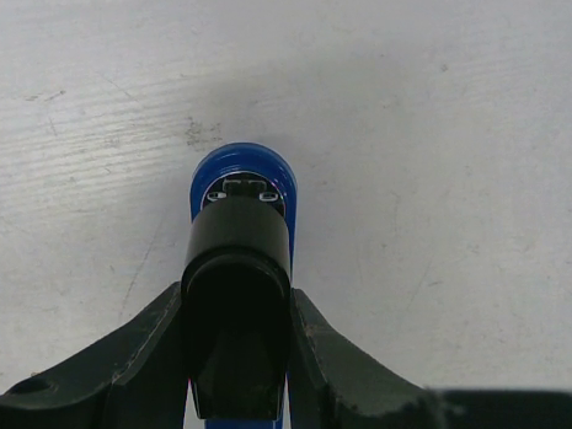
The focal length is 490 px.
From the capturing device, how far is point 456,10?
0.696ft

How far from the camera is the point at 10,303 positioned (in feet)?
0.660

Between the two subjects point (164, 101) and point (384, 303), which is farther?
point (384, 303)

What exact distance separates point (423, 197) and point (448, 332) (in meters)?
0.068

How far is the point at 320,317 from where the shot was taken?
11.3cm

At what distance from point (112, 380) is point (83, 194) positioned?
0.467 ft

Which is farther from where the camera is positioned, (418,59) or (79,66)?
(418,59)

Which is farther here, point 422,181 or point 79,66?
point 422,181

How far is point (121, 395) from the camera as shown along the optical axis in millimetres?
72

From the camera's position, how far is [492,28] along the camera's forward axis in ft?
0.709

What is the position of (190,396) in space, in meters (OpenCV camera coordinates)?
(-0.045, 0.085, 0.220)

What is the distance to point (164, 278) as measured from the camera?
0.690 ft

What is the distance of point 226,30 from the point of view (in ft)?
0.651

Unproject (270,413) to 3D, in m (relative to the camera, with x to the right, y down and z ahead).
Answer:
(-0.004, 0.055, 0.131)

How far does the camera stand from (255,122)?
20.6 cm

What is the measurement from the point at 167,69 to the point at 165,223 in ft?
0.208

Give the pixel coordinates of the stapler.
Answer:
[242, 187]
